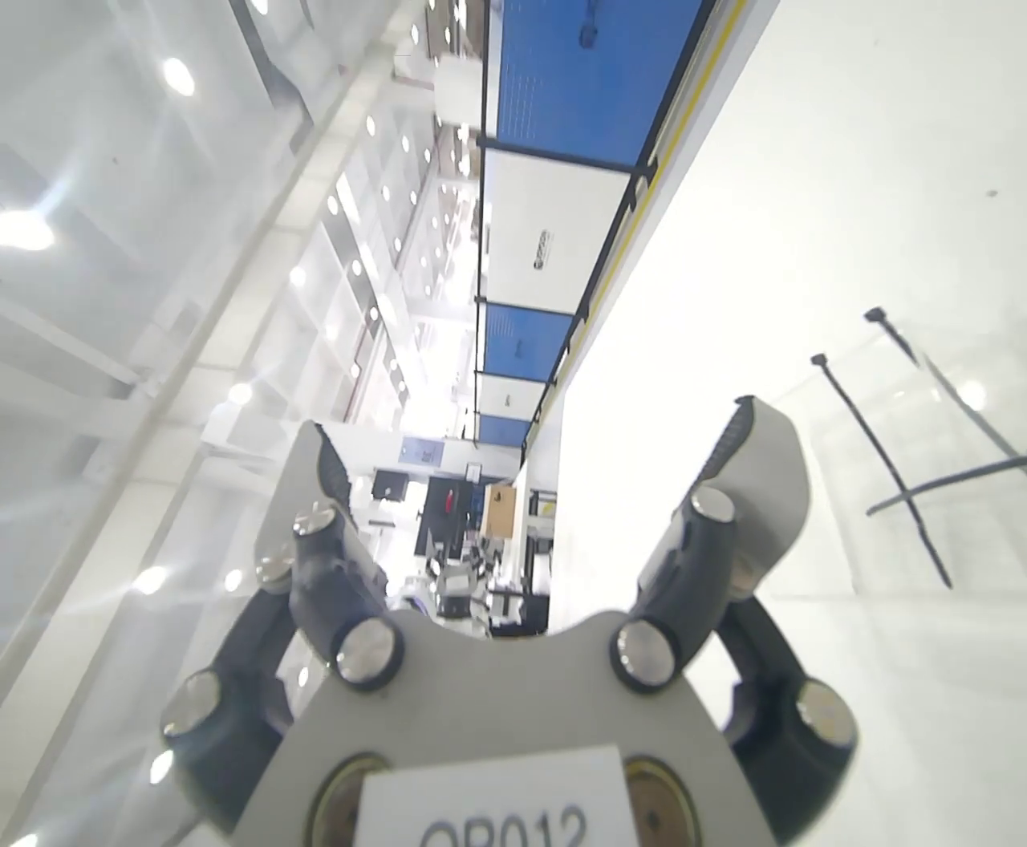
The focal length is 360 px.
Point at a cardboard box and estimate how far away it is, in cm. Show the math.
Pixel: (501, 498)
Opposite edges: (496, 537), (501, 484)
Size in the image = sqrt((501 - 496)**2 + (537 - 484)**2) = 53 px
True size ~ 29.8 cm
Distance from the camera = focal length * true size / size in the image = 360 * 29.8 / 53 = 202.4 cm
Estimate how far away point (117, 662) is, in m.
3.893
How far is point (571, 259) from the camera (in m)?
2.995
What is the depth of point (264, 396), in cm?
594.8
